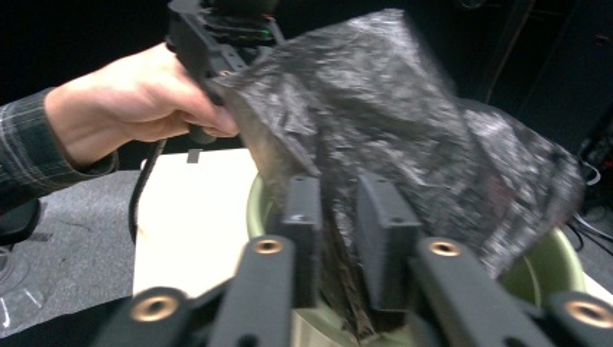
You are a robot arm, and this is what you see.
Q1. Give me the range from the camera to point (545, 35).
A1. 1.297m

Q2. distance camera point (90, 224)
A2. 1.291m

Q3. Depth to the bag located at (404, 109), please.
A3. 0.137m

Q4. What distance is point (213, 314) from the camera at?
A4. 0.065m

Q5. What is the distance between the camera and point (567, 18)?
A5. 1.234m

